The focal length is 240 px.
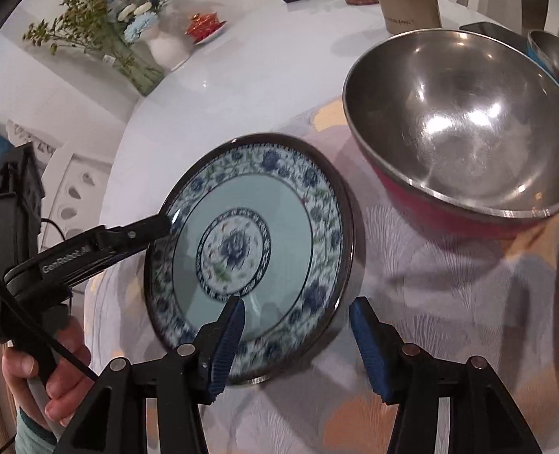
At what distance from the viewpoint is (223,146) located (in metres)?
0.19

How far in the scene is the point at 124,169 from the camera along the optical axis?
395 millimetres

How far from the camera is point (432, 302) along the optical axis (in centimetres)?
9.8

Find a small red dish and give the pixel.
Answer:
(203, 25)

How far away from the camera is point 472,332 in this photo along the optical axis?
82mm

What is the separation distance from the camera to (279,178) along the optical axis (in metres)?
0.16

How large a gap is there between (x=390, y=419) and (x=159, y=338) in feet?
0.54

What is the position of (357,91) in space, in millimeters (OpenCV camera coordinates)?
(36, -66, 98)

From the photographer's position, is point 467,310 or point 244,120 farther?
point 244,120

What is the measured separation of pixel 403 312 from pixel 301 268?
2.35 inches

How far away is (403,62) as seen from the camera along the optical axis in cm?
9.7

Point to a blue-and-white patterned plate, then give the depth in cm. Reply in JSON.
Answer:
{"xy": [252, 245], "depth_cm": 15.5}

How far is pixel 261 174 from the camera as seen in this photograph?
6.67 inches

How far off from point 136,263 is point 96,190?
441 millimetres

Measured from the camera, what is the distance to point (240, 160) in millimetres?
181

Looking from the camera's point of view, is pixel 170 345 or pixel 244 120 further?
pixel 244 120

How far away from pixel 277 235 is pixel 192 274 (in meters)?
0.07

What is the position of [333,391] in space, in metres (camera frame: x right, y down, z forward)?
(0.027, 0.086, 0.103)

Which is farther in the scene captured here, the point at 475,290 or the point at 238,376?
the point at 238,376
